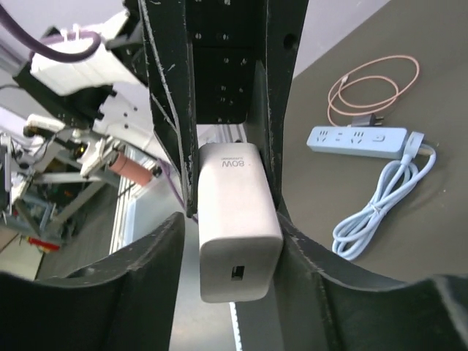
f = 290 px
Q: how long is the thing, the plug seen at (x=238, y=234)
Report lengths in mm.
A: Best guess, 73 mm.
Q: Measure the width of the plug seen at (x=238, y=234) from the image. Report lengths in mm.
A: Around 30 mm, I'd say.
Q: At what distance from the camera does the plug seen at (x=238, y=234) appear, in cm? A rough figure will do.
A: It's roughly 10 cm from the lens.
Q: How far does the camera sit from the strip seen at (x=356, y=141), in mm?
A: Close to 484 mm.
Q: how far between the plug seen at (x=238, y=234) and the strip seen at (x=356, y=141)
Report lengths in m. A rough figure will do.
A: Best guess: 0.44 m.
